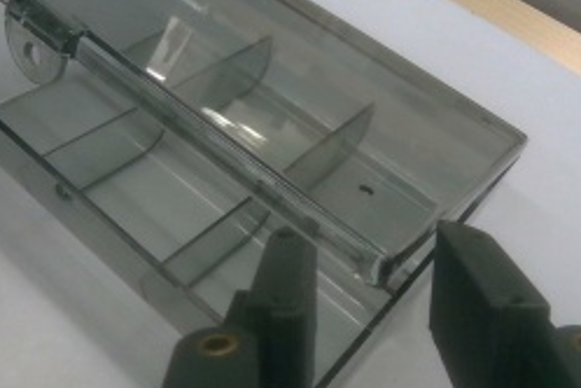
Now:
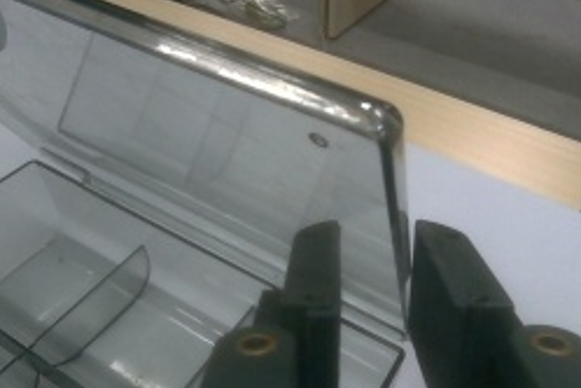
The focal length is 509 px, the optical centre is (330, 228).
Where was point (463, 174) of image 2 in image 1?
[550, 65]
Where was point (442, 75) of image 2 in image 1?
hidden
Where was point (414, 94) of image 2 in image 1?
[506, 1]
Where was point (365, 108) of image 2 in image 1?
moved
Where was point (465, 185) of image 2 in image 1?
[551, 75]
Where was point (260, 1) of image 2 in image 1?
out of view
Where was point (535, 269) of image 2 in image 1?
out of view
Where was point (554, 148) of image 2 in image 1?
out of view
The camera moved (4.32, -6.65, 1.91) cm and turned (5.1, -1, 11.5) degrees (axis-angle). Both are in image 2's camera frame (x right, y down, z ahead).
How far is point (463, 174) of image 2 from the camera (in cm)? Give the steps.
In image 1: (550, 65)
Lens distortion: small
With the camera's turn undone = (550, 65) rotated by (-5.1, 1, -11.5) degrees = (523, 72)
Shift in y = 72 − 174 = -102 px
Pixels from centre = 72 − 228 = -156 px
Depth = (focal length × move down − pixels from centre × move ahead) ÷ shift = (509 × (-6.65) − (-156) × 1.91) ÷ (-102) = (-3384.85 − (-297.96)) ÷ (-102) = -3086.89 ÷ (-102) = 30.3 cm
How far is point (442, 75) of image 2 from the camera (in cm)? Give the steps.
In image 1: hidden, so can't triangulate
Depth by eye ≈ 171.9 cm
